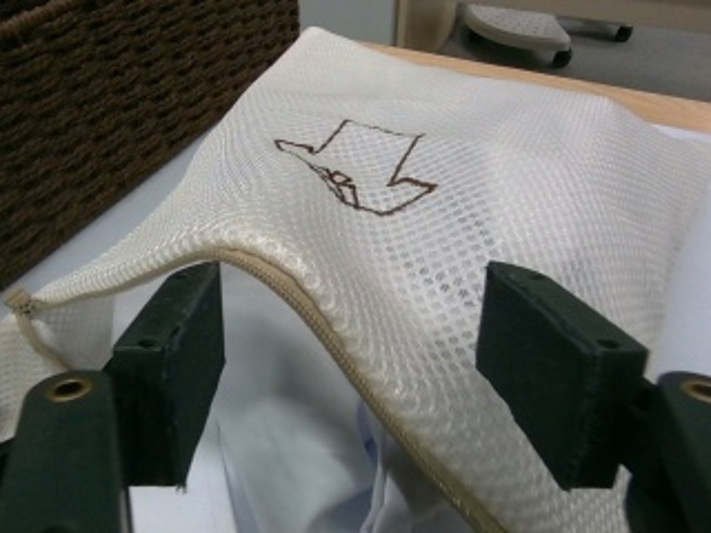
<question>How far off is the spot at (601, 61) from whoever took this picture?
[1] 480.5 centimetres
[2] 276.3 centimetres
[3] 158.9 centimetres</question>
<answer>3</answer>
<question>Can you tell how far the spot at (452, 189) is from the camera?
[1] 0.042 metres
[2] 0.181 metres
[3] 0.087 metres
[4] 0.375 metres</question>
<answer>2</answer>
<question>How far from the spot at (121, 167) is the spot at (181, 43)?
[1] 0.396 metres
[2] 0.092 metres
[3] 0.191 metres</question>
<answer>2</answer>
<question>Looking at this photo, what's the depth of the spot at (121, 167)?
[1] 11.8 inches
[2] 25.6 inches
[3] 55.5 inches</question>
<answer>1</answer>
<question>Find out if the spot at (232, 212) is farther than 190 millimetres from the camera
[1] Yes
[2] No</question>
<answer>2</answer>
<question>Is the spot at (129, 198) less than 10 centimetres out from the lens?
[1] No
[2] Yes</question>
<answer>1</answer>
